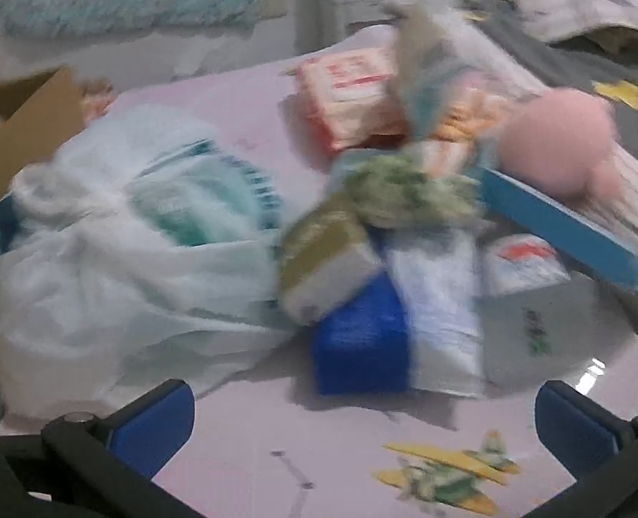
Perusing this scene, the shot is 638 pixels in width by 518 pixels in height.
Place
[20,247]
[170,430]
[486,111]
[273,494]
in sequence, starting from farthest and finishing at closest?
[486,111], [20,247], [273,494], [170,430]

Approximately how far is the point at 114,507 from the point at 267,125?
53.0 cm

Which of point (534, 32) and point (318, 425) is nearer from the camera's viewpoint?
point (318, 425)

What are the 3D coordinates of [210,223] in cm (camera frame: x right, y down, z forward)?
(-6.2, -2.0, 30.0)

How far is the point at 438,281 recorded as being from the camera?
286mm

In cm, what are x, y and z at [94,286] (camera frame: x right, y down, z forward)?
(-12.4, 1.5, 27.4)

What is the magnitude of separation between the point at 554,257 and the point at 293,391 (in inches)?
6.46

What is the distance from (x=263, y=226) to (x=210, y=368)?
0.09 m

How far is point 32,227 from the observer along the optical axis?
11.91 inches

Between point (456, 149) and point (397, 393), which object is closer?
point (397, 393)

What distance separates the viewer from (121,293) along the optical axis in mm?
272

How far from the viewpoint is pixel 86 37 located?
1754 millimetres

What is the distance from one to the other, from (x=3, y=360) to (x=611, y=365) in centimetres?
35.4

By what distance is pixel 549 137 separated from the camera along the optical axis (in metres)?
0.34

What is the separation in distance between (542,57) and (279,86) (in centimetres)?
32.5

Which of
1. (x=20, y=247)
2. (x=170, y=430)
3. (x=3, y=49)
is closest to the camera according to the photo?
(x=170, y=430)

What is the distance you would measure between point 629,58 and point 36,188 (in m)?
0.65

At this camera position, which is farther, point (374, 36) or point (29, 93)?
point (374, 36)

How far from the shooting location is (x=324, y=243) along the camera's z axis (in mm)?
291

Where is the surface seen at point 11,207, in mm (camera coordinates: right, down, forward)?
(-209, -35, 318)

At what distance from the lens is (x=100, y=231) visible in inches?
11.01

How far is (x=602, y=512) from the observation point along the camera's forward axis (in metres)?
0.06

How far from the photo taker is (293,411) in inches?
10.82
